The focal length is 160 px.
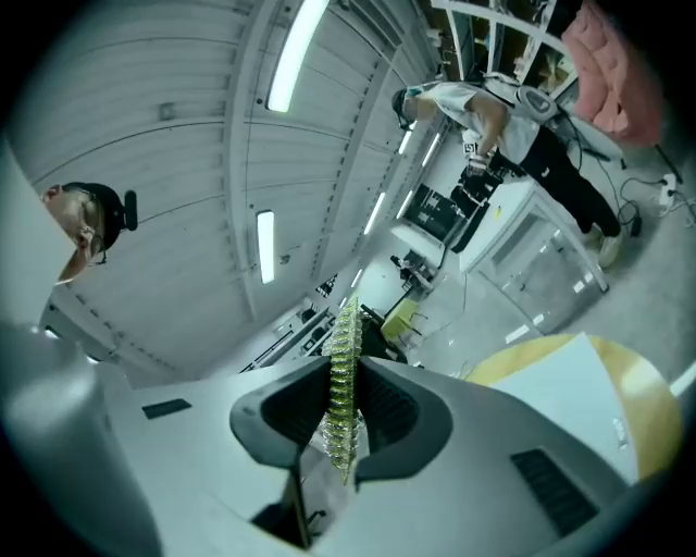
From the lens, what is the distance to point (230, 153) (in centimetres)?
116.9

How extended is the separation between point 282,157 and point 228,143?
0.832 meters

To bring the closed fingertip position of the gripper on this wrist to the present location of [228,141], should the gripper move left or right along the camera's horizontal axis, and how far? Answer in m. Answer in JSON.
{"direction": "left", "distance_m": 1.084}

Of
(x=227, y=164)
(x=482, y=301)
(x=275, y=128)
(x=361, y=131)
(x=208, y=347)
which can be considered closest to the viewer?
(x=227, y=164)

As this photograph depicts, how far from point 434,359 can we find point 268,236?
2856 millimetres

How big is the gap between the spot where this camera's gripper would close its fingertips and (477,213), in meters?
1.575

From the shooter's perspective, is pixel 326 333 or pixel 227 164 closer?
pixel 227 164

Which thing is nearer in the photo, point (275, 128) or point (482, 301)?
point (275, 128)

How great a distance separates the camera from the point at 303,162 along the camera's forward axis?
216.0cm

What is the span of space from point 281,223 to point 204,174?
4.805 ft

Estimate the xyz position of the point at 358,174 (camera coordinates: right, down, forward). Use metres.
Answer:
(0.299, -2.365, 3.441)

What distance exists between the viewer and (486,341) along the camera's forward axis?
1334 millimetres

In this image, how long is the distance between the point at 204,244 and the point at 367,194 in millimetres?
4063

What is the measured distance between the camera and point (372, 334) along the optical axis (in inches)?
77.37

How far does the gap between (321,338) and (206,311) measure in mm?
2283

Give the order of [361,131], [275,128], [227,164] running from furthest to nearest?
[361,131] > [275,128] > [227,164]

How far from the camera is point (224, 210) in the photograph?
1.701m

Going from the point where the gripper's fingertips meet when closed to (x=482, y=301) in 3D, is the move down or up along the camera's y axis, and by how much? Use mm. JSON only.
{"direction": "down", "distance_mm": 277}

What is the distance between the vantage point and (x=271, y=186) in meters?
2.031

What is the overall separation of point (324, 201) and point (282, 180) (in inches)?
48.09

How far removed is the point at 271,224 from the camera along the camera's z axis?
194.2cm

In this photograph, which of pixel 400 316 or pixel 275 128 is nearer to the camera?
pixel 275 128

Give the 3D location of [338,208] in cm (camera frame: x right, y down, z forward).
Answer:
(-13.9, -148.7, 339.0)

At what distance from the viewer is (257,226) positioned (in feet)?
5.981

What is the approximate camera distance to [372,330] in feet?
6.570

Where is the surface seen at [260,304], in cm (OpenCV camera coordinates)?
(-198.5, 61.2, 362.9)

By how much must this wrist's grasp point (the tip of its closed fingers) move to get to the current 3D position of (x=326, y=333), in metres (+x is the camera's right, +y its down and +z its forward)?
(-0.394, 1.153, 3.389)
